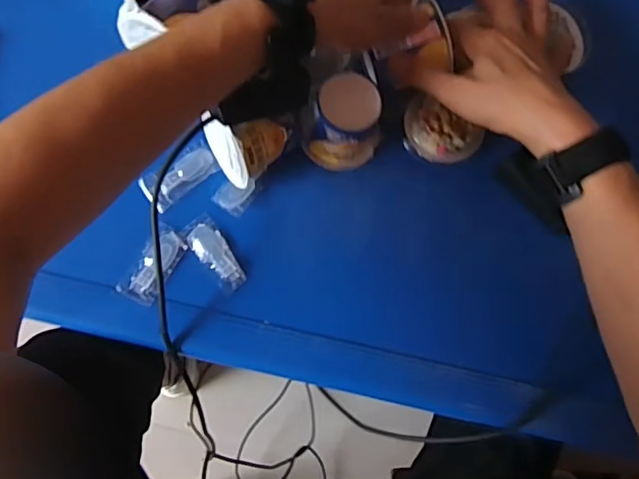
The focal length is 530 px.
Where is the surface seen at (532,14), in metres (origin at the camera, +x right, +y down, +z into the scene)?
(0.168, -0.179, 0.447)

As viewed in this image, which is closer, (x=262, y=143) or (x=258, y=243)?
(x=262, y=143)

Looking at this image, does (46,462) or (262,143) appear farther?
(46,462)

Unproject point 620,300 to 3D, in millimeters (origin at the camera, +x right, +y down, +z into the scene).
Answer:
(186, 38, 352)

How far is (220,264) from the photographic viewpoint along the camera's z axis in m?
0.432

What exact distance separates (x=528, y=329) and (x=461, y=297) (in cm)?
5.6

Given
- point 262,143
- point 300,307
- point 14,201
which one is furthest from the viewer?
point 300,307

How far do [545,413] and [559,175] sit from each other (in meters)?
0.202

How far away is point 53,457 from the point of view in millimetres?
445

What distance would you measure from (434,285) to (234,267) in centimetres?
16.5

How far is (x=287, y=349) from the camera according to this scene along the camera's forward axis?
43.7cm

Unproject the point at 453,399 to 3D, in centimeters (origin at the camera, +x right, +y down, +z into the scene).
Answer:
(10.8, 13.0, 44.4)

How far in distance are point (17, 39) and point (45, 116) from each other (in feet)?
1.050

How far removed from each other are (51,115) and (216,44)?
9.6 centimetres

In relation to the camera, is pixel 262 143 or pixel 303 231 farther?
pixel 303 231

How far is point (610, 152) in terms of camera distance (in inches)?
13.59

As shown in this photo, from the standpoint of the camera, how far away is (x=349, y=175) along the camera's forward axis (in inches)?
17.94

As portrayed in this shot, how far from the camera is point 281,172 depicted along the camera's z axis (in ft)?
1.477

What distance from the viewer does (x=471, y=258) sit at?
1.479 feet

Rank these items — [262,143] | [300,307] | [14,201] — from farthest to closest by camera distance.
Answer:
[300,307], [262,143], [14,201]

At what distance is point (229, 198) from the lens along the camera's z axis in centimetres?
43.6

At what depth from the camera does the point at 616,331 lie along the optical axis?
0.359 meters

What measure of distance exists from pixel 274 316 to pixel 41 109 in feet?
0.805
